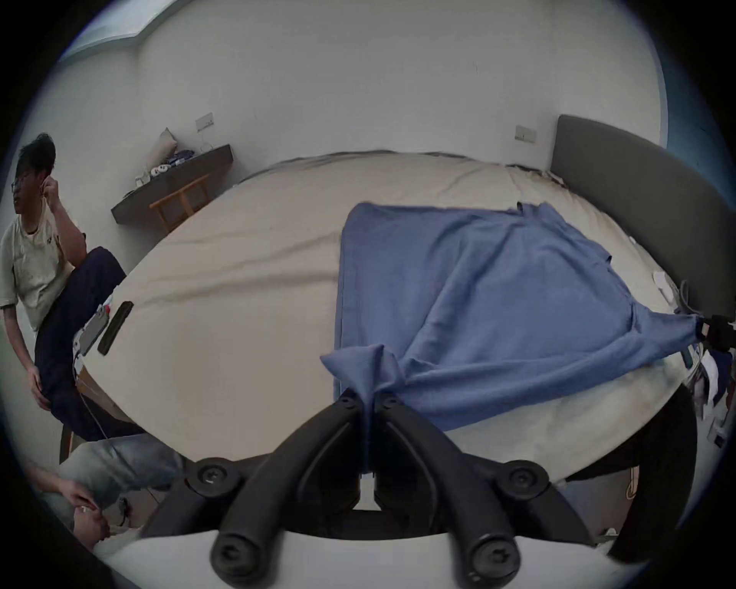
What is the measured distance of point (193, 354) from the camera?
22.7 centimetres

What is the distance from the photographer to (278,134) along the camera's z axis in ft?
3.58

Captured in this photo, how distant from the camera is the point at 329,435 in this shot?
0.07 metres

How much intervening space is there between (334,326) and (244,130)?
5.311ft

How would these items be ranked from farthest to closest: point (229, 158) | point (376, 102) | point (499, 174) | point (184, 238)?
point (229, 158) → point (376, 102) → point (499, 174) → point (184, 238)

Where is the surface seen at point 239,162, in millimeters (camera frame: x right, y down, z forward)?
(-938, -967, 1211)

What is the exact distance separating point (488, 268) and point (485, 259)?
0.067 ft

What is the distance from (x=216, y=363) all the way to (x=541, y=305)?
44.5 centimetres

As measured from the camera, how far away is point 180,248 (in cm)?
46.6

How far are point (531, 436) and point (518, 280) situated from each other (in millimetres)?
232

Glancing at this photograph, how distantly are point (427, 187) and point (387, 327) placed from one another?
55.7 centimetres

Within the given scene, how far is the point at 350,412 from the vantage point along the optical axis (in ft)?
0.28

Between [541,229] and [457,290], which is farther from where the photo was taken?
[541,229]

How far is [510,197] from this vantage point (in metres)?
0.59

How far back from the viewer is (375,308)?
269 mm

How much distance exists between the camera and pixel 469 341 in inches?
8.77

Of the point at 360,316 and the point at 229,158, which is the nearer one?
the point at 360,316

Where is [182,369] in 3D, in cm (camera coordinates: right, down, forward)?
(-24.6, 9.9, 20.9)

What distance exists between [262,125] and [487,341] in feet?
5.42

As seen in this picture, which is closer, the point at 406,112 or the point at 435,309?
the point at 435,309

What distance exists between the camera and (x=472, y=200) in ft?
1.77

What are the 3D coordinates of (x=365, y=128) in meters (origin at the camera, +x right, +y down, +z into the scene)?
(-0.014, -1.016, 1.078)

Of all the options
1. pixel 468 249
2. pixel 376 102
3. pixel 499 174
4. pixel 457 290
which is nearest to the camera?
pixel 457 290
